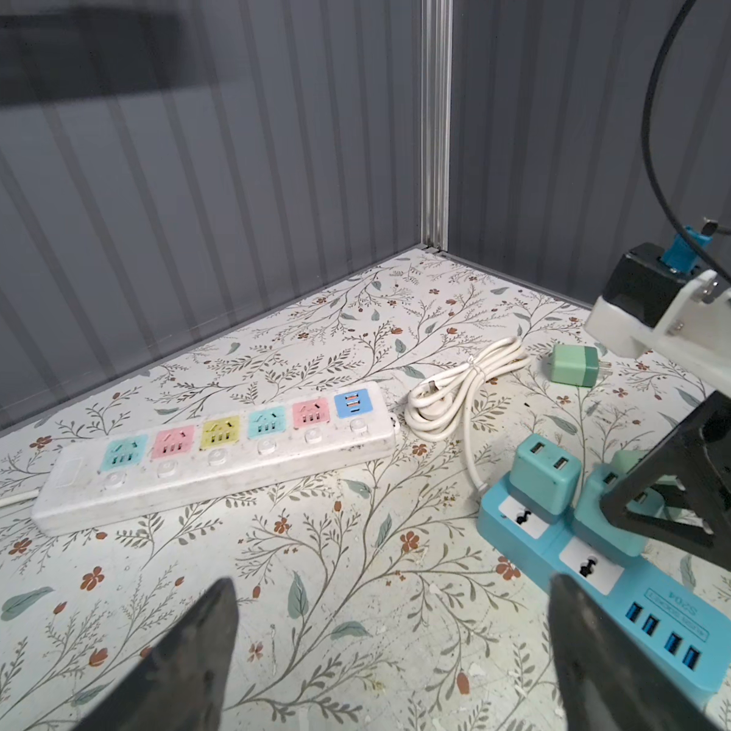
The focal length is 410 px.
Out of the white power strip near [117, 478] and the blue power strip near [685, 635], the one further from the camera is the white power strip.
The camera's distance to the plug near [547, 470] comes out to 27.4 centimeters.
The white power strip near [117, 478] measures 7.3 centimeters across.
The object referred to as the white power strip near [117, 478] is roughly 30.1 centimeters long.
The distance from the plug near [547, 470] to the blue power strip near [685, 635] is 11.1 centimeters.
